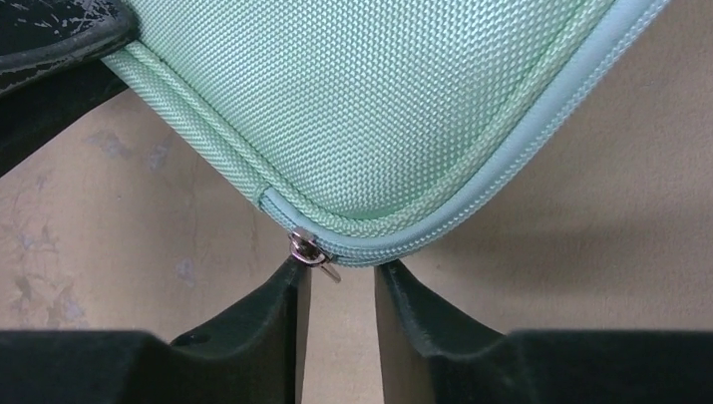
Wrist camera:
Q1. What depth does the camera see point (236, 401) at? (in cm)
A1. 5.3 cm

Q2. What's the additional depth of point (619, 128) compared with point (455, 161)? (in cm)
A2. 5.8 cm

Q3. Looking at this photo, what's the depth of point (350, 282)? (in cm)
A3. 21.5 cm

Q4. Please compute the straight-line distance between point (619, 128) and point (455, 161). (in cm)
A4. 9.7 cm

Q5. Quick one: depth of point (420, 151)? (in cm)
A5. 11.4 cm

